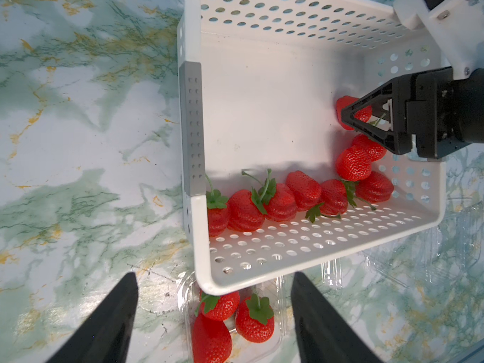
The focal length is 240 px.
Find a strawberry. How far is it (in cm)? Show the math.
Pixel: (211, 338)
Edge pixels: (192, 342), (231, 342)
Size in the image = 231 − 192 = 39 px
Real size ≈ 3.8 cm
Distance from the camera = focal length × real size ÷ size in the image = 240 × 3.8 ÷ 39 = 23.4 cm
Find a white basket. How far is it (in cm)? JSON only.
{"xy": [263, 81], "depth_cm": 26.8}
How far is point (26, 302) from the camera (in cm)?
18.9
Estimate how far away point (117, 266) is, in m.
0.214
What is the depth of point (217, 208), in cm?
22.3
